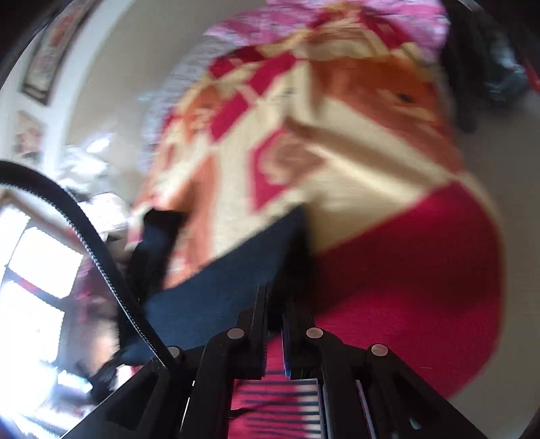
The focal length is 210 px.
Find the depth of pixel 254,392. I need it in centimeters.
13.8
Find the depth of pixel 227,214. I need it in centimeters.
28.3
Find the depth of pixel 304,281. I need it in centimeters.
13.8
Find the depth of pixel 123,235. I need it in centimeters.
168.9
